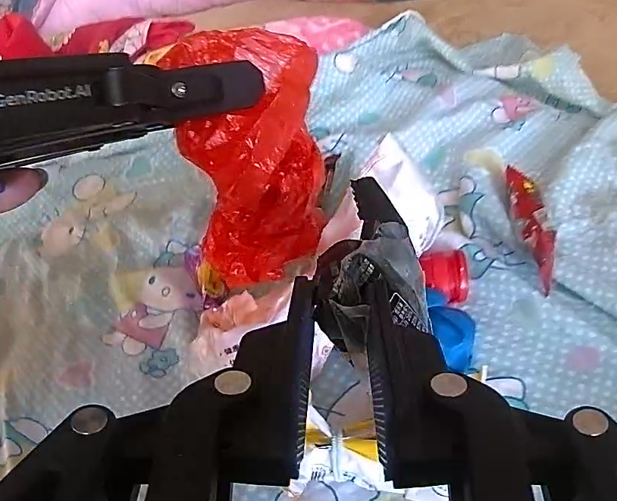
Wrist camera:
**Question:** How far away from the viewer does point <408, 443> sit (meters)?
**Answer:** 0.074 meters

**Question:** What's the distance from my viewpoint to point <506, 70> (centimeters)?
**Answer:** 40.3 centimeters

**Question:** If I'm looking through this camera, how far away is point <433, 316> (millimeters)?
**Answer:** 232 millimeters

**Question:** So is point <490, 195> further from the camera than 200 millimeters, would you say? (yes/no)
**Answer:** Yes

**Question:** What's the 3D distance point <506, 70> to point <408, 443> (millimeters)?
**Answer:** 428 millimeters

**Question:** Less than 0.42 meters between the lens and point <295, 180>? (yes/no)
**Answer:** Yes

